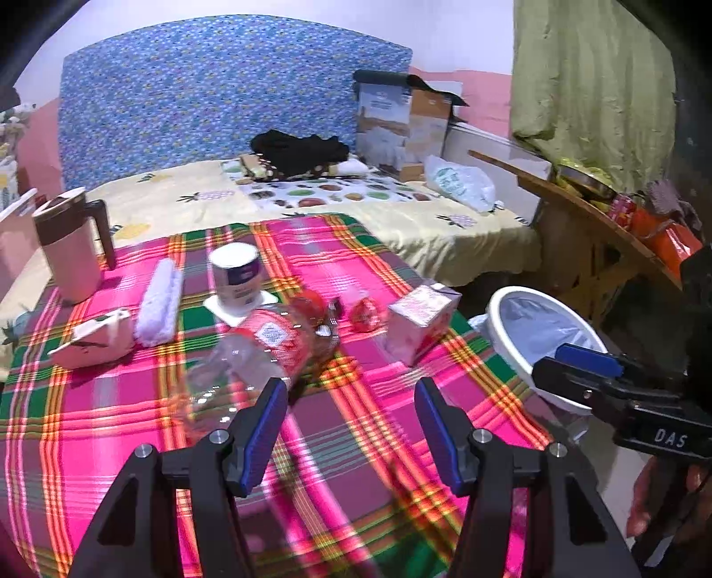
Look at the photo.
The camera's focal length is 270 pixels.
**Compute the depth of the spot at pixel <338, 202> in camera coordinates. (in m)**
0.788 m.

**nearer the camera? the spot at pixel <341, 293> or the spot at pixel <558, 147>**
The spot at pixel <341, 293>.

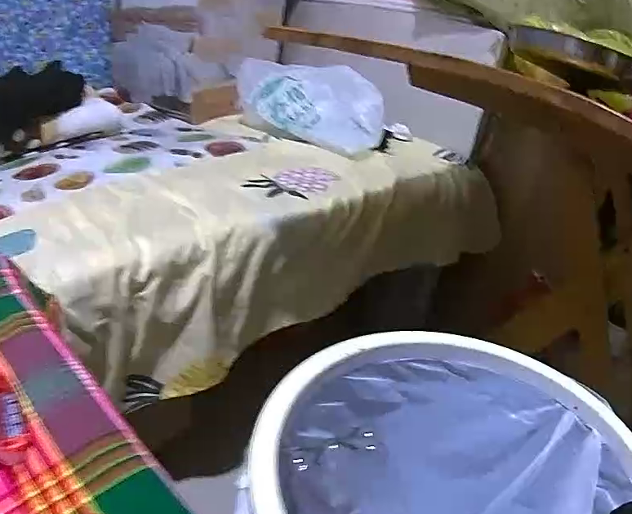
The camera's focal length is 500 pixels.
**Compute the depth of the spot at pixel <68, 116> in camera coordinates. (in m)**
0.965 m.

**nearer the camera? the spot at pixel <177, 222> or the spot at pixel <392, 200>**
The spot at pixel <177, 222>.

